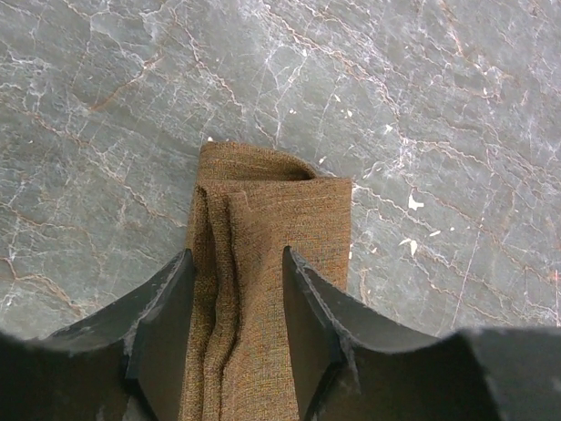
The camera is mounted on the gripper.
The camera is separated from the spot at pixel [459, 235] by 249 millimeters.
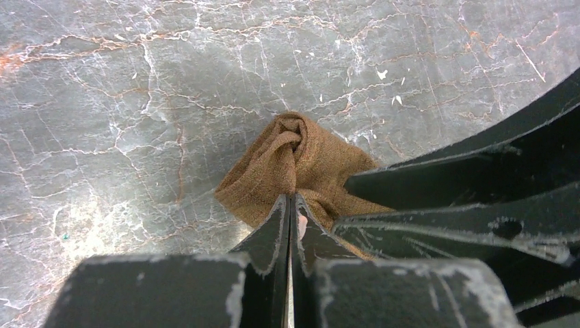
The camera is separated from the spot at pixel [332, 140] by 179 millimeters.
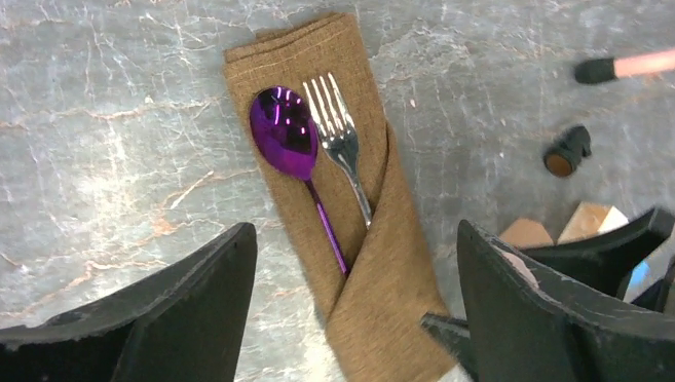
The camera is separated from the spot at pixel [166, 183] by 276 millimeters.
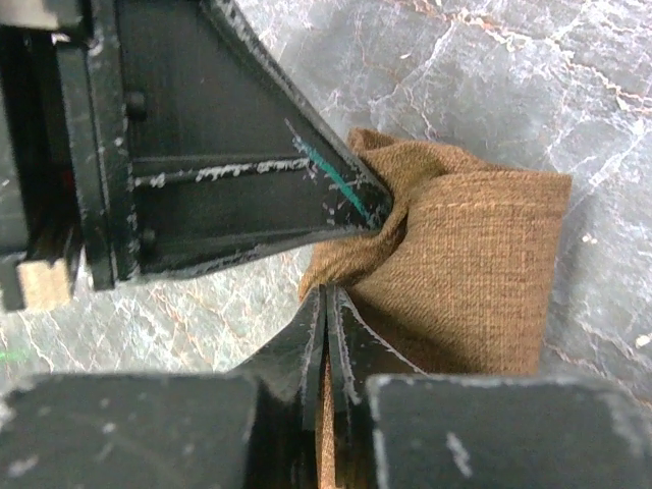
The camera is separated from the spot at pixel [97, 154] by 83 millimeters.
